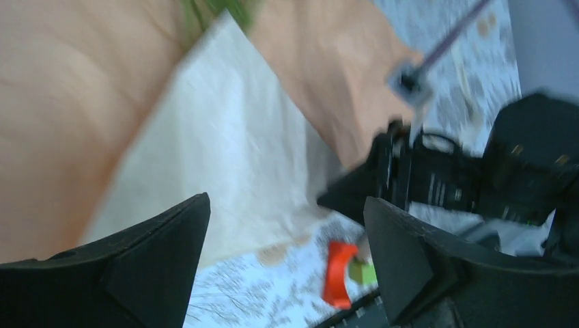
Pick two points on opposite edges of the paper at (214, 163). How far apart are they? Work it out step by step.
Physical span ≈ 22.2 cm
Edge pixels: (149, 123), (317, 226)
Apparent span = √((317 − 149)² + (226 − 123)²) = 197 px
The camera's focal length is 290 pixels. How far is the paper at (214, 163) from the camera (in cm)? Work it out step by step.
Depth = focal length × physical span ÷ apparent span = 290 × 22.2 ÷ 197 = 32.7 cm
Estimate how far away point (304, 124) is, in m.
0.358
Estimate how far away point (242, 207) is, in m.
0.320
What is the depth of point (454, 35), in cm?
51.0
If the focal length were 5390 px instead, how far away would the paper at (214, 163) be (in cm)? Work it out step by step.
Depth = focal length × physical span ÷ apparent span = 5390 × 22.2 ÷ 197 = 607.4 cm
